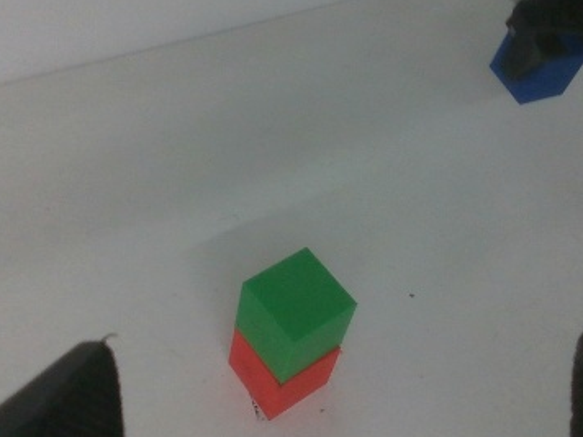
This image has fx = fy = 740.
right shift needed to reach the small matte bright-green cube?
No
Along the approach direction, how far must the gripper still advance to reach the small matte bright-green cube (centimetres)?
27.6 cm
